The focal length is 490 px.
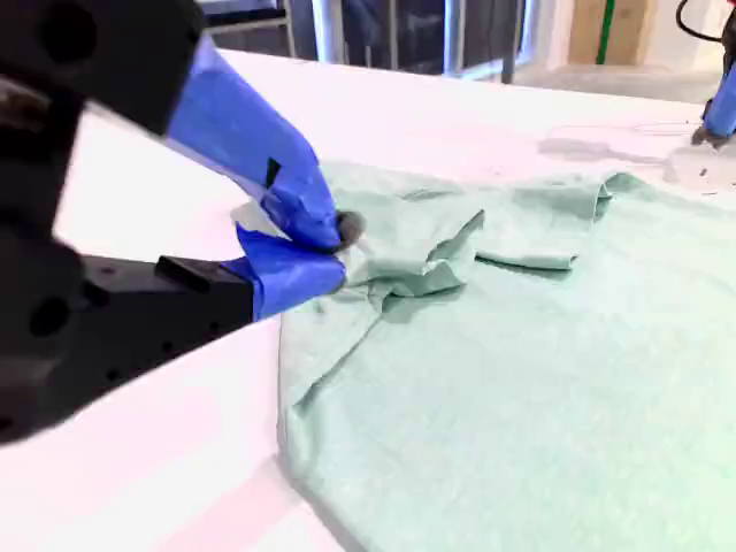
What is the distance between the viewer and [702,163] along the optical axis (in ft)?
1.401

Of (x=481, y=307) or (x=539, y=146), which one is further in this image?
(x=539, y=146)

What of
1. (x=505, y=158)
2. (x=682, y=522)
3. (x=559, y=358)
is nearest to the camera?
(x=682, y=522)

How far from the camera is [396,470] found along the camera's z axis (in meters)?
0.167

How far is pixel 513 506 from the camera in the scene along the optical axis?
15.6 cm

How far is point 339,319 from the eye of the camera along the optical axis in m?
0.239

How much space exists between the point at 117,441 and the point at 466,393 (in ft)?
0.419

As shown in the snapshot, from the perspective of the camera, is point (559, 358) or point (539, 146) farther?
point (539, 146)

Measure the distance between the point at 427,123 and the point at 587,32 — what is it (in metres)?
3.215

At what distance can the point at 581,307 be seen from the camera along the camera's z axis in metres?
0.244

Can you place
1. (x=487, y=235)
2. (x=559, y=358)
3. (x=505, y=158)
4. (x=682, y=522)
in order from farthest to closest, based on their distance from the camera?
(x=505, y=158), (x=487, y=235), (x=559, y=358), (x=682, y=522)

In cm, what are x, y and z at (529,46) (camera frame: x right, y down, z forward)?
(87.5, -156.1, 324.8)

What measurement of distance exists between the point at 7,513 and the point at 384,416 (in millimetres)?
121

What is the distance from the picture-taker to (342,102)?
2.166 feet

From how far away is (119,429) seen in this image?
0.183m

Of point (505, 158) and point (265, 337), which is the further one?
point (505, 158)

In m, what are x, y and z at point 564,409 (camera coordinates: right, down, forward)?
(0.064, 0.060, 0.188)

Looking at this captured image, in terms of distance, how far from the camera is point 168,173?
16.34 inches

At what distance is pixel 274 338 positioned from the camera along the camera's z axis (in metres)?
0.229

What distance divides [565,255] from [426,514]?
0.178m

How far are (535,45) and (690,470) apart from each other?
3581mm

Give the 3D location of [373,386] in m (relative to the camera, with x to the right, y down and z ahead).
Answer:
(-0.008, 0.054, 0.201)

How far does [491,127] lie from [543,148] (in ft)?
0.296
